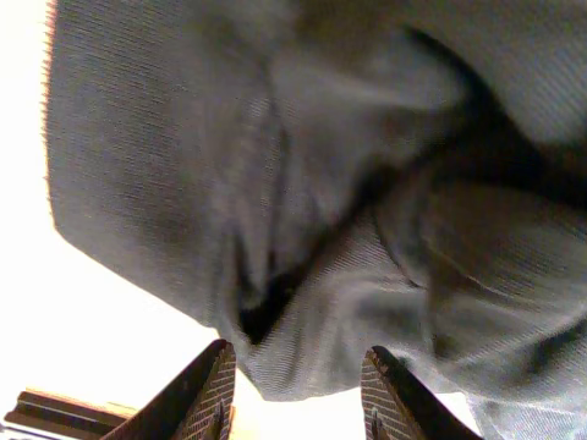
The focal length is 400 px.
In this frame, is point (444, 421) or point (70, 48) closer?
point (444, 421)

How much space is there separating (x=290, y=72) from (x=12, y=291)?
0.587ft

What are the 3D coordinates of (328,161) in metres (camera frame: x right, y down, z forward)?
(0.011, -0.018, 0.125)

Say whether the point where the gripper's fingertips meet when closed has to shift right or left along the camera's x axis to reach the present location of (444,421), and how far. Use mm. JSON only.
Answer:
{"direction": "right", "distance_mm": 22}

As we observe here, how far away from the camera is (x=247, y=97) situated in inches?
4.68

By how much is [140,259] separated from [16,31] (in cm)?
8.4

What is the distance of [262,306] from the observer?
0.519 feet

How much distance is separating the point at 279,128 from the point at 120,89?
1.96 inches

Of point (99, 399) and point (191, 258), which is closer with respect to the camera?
point (191, 258)

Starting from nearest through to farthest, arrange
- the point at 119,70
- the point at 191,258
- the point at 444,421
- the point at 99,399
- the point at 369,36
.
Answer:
the point at 444,421
the point at 369,36
the point at 119,70
the point at 191,258
the point at 99,399

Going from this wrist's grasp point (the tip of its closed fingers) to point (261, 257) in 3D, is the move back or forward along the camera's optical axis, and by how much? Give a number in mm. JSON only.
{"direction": "forward", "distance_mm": 54}

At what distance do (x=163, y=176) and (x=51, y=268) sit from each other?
8.6cm

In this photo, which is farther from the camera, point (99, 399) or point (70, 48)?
point (99, 399)

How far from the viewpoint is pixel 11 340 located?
22.5 cm

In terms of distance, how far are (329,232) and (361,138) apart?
35 millimetres

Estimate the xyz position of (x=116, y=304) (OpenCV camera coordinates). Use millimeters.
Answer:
(-85, 41, 192)

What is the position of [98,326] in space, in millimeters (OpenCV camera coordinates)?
(-101, 55, 206)

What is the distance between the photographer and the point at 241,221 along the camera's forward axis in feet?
0.47

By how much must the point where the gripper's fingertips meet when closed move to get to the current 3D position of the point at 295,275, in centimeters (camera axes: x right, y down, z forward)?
(0.0, -1.3, 5.3)

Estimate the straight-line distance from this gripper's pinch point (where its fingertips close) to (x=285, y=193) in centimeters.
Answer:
5.8

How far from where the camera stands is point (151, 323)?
197mm

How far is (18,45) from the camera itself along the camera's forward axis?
118mm

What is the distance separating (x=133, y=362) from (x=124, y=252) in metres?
0.10

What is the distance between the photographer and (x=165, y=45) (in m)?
0.11

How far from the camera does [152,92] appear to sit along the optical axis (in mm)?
122

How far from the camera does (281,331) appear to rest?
154mm

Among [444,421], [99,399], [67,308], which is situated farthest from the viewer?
[99,399]
